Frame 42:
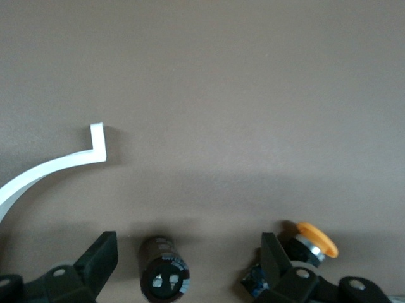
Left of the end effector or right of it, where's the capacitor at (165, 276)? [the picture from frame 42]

Left

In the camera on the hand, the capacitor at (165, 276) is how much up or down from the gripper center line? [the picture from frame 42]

Down 0.7 centimeters

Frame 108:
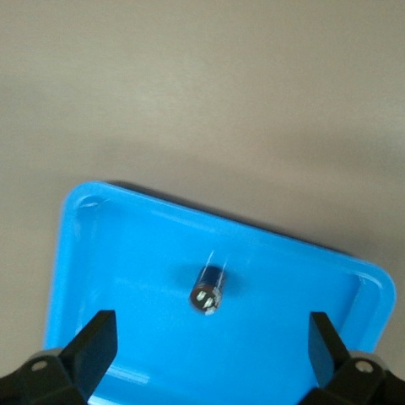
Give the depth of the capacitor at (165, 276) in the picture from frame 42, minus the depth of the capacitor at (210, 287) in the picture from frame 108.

-16.1 centimeters

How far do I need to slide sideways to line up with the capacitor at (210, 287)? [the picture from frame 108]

Left 1.1 centimeters

